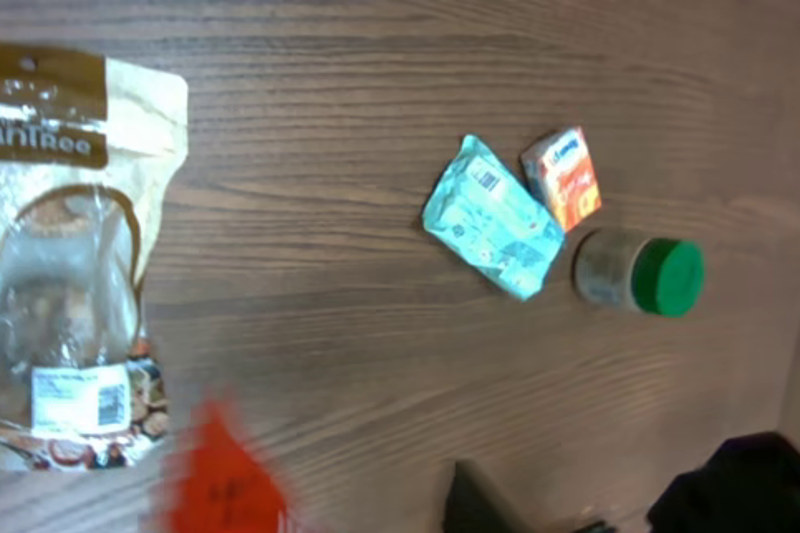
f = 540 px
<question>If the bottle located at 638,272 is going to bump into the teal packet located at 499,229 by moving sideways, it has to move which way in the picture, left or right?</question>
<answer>left</answer>
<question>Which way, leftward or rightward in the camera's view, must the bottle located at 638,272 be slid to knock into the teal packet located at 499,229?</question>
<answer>leftward</answer>
